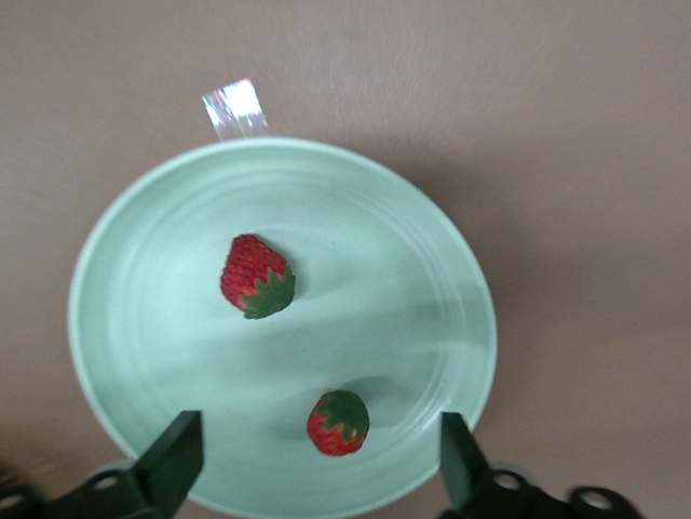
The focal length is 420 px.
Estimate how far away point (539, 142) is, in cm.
18.9
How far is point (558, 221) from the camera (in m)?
0.199
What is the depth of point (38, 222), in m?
0.205
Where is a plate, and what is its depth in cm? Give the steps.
Location: (140, 292)
Edges: (69, 328), (496, 328)
Apparent size = 496 - 69 = 427 px
True size ~ 19.5 cm
Distance = focal length * true size / apparent size = 420 * 19.5 / 427 = 19.2 cm
